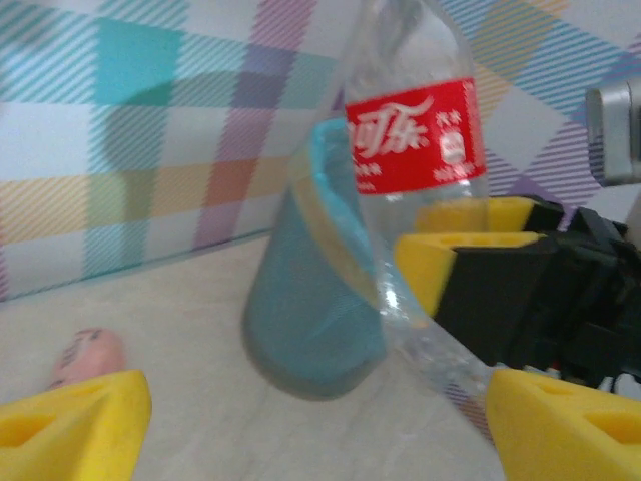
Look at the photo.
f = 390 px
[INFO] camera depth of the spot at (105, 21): 36.1 centimeters.
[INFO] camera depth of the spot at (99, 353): 41.6 centimeters.
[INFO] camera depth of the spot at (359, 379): 55.2 centimeters.
